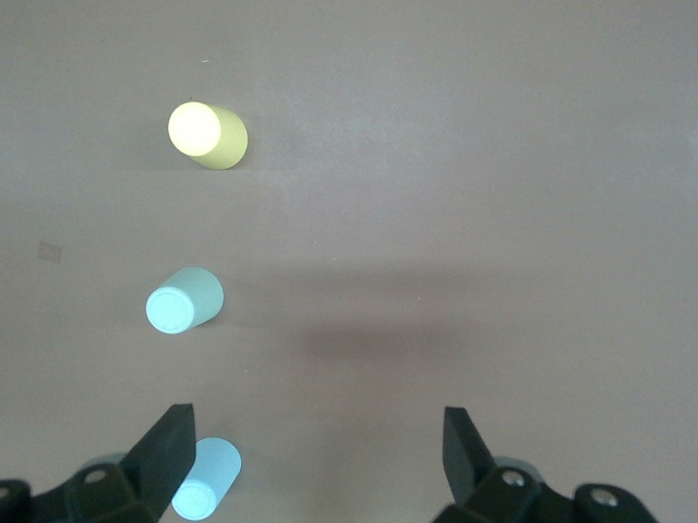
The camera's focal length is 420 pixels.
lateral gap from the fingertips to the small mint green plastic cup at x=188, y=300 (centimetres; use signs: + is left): 17.2
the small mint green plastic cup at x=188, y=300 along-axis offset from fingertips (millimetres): 316
